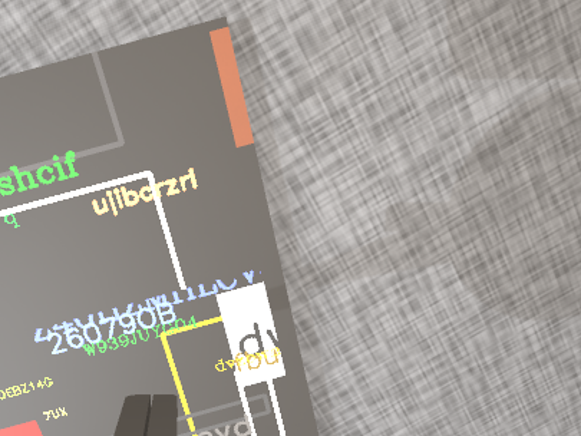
From the camera, how far is the book at (96, 276)? Roughly is fine.
Roughly 0.13 m.
Who's farther from the camera here, point (115, 313) or point (343, 382)?
Point (343, 382).
Please identify which of point (574, 286) and point (560, 10) is nearest the camera.
Point (560, 10).
Judging from the image, how far is point (56, 284) from point (182, 129)? Roughly is fine.
Roughly 0.07 m.
